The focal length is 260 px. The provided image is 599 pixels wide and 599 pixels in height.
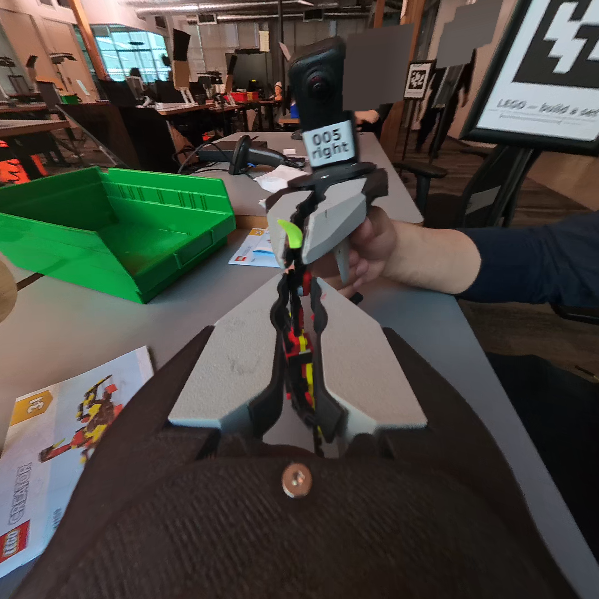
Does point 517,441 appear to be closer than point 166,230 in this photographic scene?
Yes

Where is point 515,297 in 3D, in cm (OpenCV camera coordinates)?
(27.8, -0.3, 32.7)

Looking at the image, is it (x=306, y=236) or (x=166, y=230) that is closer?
(x=306, y=236)

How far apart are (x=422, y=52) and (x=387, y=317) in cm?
696.1

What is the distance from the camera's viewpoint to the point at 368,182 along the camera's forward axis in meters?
0.171

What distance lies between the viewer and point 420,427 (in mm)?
63

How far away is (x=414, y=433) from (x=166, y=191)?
511 millimetres

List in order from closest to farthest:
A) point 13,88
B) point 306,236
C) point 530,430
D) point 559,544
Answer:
point 306,236, point 559,544, point 530,430, point 13,88

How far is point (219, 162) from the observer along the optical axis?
85.8 centimetres

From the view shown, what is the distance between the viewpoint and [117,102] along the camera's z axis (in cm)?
283.7

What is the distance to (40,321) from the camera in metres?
0.302

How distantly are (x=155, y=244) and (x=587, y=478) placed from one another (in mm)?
659

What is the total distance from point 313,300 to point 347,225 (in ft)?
0.165

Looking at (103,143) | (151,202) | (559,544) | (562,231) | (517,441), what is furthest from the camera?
(103,143)

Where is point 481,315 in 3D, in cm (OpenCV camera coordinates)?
(98.6, 8.6, 137.8)

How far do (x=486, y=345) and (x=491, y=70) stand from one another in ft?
3.666

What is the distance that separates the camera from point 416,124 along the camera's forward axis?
170.39 inches

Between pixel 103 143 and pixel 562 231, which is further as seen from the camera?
pixel 103 143

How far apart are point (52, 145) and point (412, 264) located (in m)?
2.269

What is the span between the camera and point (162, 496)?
0.047 metres

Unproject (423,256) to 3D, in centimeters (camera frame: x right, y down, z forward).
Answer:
(14.5, -4.9, 29.7)

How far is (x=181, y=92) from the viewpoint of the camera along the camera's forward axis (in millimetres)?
2837

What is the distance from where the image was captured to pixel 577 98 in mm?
449
